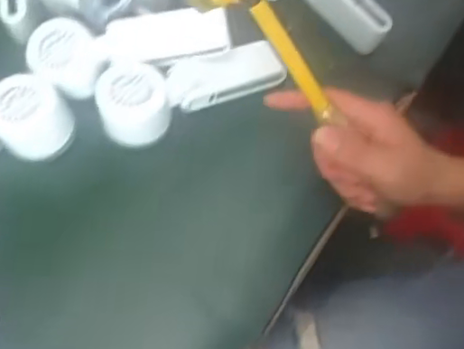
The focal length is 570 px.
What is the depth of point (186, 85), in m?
0.483
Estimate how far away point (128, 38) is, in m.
0.481
